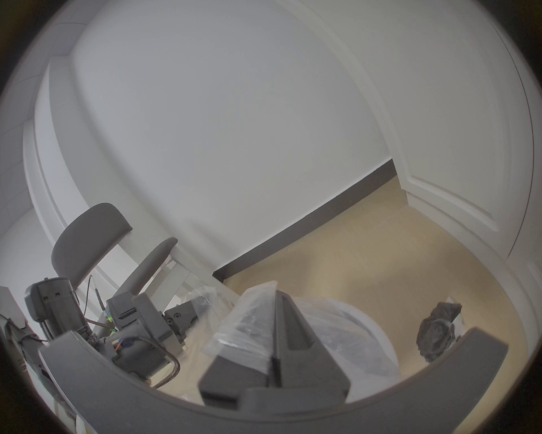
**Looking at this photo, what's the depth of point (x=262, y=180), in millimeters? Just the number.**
614

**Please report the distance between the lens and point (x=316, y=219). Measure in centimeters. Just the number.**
68.6

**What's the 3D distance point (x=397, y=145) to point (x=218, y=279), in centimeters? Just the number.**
108.4

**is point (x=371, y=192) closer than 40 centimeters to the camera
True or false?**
False.

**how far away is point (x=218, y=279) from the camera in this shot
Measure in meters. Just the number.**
0.874

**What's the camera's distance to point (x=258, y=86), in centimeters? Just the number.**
43.7

